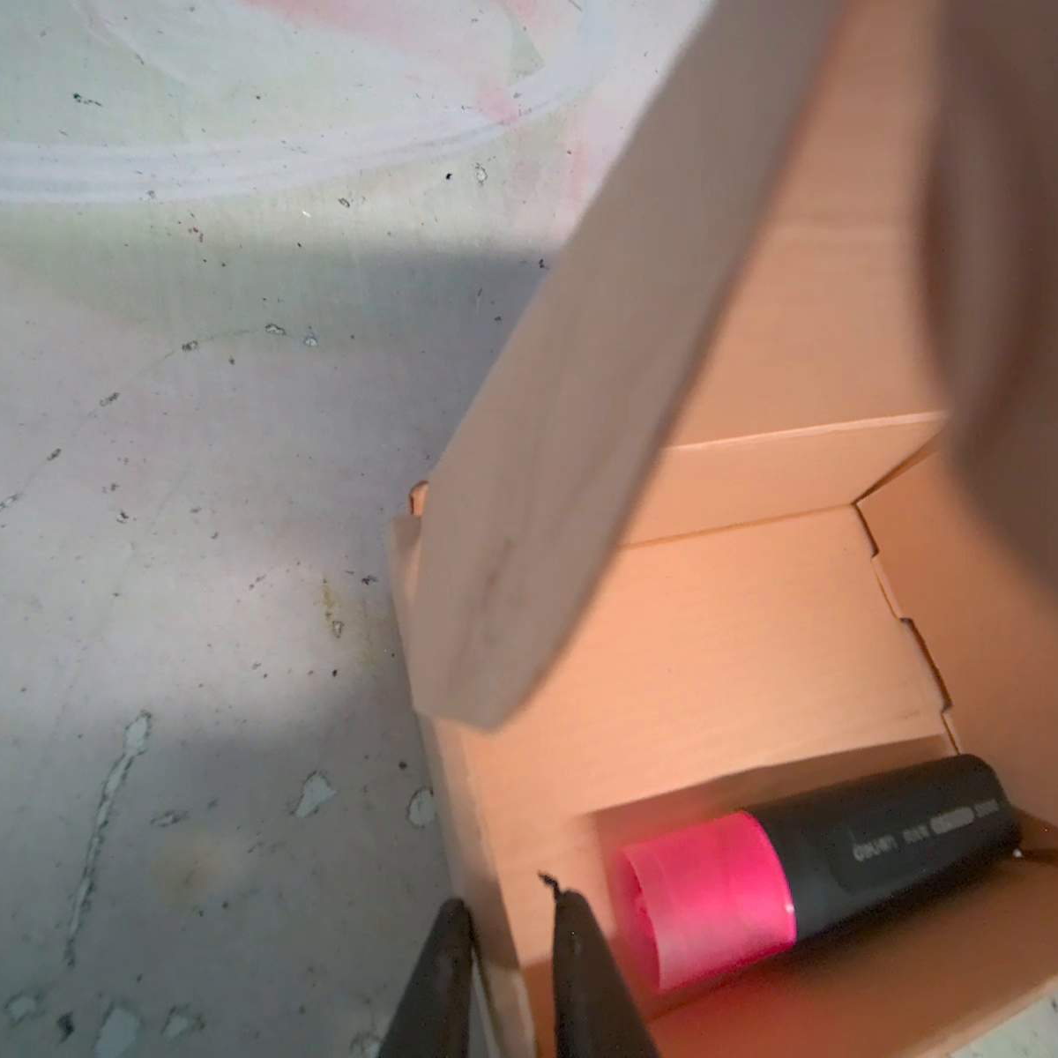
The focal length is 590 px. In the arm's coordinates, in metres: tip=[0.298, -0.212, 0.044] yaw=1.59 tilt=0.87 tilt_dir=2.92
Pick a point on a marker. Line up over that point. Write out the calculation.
Marker: pixel (831, 861)
Going straight down, the gripper lands at: (513, 902)
Gap right in the image ~ 0.075 m
Gap up in the image ~ 0.004 m
Image right, in the arm's axes = (cos(yaw), sin(yaw)) = (cos(1.59), sin(1.59)) = (-0.019, 1.000)
Image up, in the arm's axes = (-sin(yaw), cos(yaw)) = (-1.000, -0.019)
Move = gap right * image right + gap up * image up = 0.075 * (-0.019, 1.000) + 0.004 * (-1.000, -0.019) = (-0.005, 0.075) m
New position = tip + move = (0.298, -0.212) + (-0.005, 0.075) = (0.293, -0.137) m
Length of the move = sqrt((-0.005)**2 + 0.075**2) = 0.075 m
Lined up to begin with (within 0.02 m)? 0.075 >= 0.02, so no
